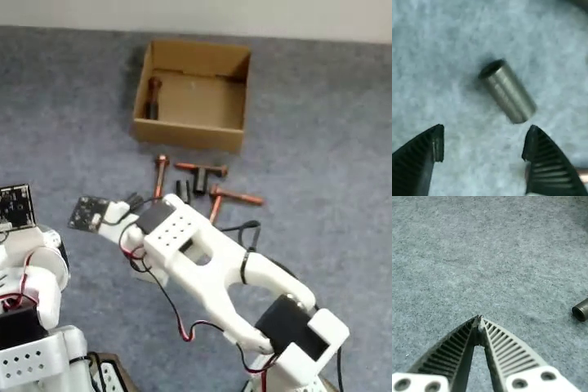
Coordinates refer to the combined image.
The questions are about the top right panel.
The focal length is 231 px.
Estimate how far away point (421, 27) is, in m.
0.123
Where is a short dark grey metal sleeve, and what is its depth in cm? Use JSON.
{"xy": [507, 92], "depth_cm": 12.2}
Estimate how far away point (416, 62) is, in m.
0.130
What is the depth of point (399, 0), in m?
0.118
